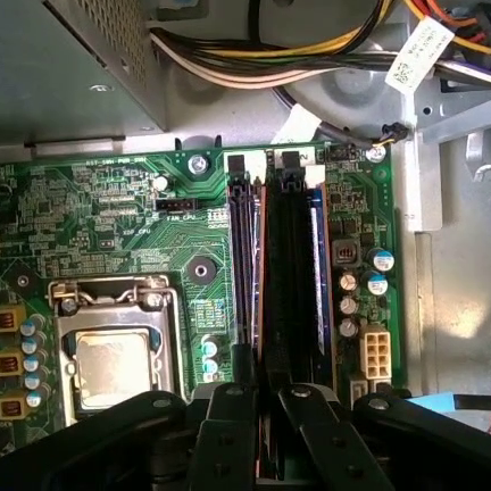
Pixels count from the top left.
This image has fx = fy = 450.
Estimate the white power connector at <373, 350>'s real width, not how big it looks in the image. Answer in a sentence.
I'd say 12 mm.
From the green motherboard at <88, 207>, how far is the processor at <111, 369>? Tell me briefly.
68 mm or so.
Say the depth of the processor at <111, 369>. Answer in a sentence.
Its depth is about 184 mm.
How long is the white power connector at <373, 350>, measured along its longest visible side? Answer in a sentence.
It comes to about 21 mm.
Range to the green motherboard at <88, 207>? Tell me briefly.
About 186 mm from the camera.
